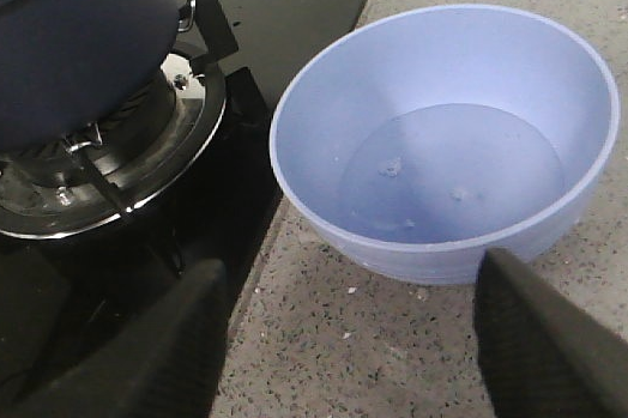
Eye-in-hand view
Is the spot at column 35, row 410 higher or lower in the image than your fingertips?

The spot at column 35, row 410 is lower in the image.

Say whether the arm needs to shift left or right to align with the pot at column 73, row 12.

With respect to the fingers, the pot is located on the left.

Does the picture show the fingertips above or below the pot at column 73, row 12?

The fingertips appear below the pot at column 73, row 12 in the picture.

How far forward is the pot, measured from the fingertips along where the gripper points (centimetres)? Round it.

In the gripper's forward direction, the gap from the tips to the pot measures 19 cm.

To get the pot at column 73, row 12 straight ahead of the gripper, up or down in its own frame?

For pointing at the pot at column 73, row 12, the required vertical shift in the gripper frame is up.

